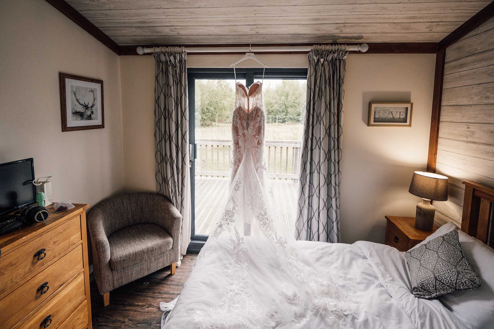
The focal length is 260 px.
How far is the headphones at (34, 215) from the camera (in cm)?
166.7
